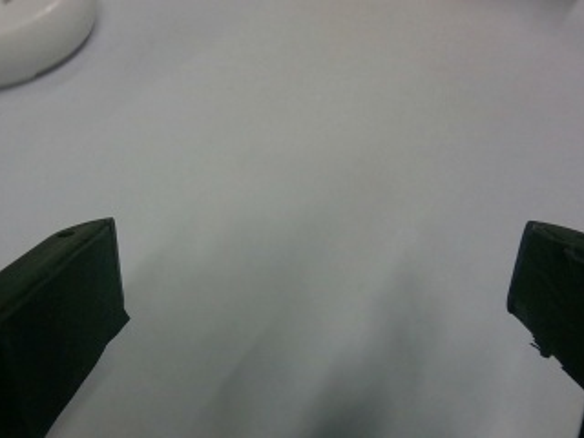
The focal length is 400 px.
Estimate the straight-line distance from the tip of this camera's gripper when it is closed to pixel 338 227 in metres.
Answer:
0.053

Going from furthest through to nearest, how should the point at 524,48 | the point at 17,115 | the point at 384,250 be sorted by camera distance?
the point at 524,48 → the point at 17,115 → the point at 384,250

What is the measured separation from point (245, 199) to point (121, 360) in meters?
0.078

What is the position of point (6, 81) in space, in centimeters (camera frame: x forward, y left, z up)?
(19.7, 14.8, 7.1)

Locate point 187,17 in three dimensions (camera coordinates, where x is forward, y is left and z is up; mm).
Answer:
(245, 66, 127)

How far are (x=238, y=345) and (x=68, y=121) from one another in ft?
0.461

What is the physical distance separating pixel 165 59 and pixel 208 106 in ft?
0.159

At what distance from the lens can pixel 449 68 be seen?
0.230m

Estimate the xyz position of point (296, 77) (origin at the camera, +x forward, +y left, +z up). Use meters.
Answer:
(0.217, -0.002, 0.078)

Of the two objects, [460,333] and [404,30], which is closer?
[460,333]

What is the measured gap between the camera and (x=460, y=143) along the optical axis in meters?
0.196

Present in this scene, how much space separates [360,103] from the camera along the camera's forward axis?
0.682 feet

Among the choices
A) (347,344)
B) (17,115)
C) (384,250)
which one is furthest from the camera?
(17,115)

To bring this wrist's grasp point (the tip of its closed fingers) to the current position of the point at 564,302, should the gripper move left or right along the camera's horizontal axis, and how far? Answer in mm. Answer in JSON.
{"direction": "right", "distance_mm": 45}

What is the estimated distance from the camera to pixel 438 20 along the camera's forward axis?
257mm

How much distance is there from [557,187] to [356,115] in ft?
0.320

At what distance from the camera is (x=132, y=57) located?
0.720ft

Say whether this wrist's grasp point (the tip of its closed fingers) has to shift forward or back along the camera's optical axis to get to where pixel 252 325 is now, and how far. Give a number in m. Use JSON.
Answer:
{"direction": "forward", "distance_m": 0.026}

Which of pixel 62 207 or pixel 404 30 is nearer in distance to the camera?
pixel 62 207

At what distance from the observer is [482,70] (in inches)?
9.05

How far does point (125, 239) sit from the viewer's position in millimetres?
155

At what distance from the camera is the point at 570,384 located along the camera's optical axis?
0.443 ft

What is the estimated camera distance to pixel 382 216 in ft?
0.553

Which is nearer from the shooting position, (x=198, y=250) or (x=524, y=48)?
(x=198, y=250)

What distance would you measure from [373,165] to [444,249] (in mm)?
50

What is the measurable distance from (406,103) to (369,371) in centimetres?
14.0

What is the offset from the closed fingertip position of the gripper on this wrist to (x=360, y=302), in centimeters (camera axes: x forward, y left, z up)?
(3.4, -1.9, -2.4)
